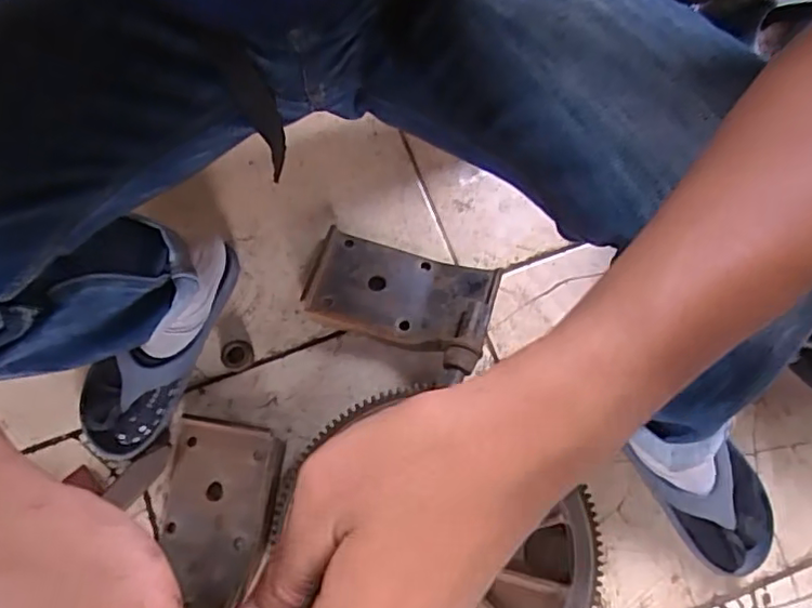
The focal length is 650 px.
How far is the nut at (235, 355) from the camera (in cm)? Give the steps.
Edge pixels: (220, 355), (254, 355)
Actual span ≈ 3.8 cm
Span in the image = 254 - 220 = 34 px
Depth = focal length × actual span / span in the image = 650 × 3.8 / 34 = 72.6 cm
